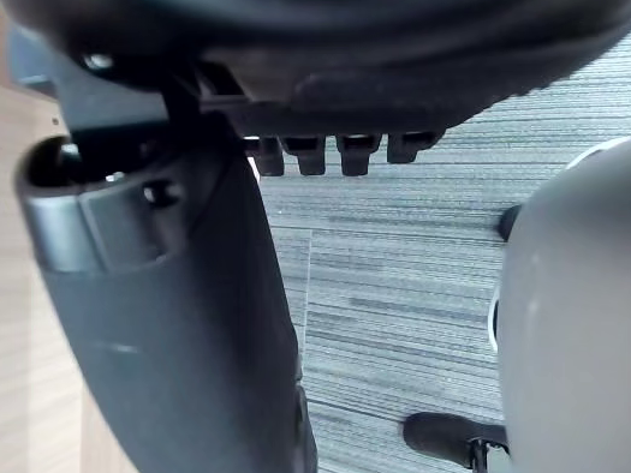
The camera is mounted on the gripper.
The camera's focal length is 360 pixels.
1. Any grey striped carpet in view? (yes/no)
Yes
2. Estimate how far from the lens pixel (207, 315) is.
Approx. 62 mm
